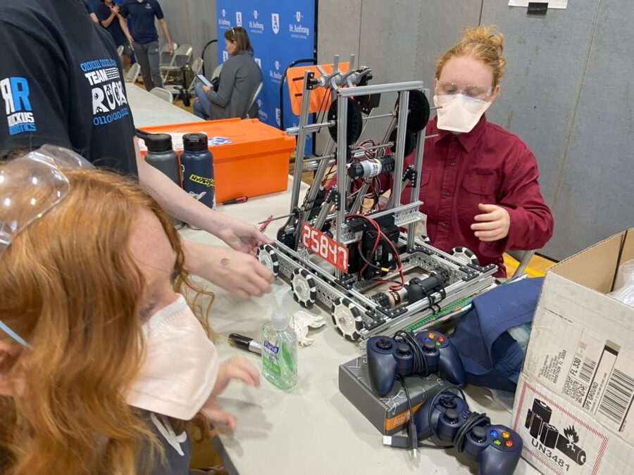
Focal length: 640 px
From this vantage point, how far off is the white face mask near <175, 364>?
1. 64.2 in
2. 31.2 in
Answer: 2
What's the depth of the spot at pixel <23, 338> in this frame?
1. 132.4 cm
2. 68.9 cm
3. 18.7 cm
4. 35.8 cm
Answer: 2
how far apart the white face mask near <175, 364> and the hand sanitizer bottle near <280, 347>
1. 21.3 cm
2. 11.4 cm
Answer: 1
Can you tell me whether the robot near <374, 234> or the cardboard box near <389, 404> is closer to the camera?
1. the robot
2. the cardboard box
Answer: 2
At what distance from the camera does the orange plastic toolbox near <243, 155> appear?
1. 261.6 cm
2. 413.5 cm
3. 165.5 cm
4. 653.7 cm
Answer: 3
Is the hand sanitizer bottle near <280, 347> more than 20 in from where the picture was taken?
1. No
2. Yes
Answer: 2
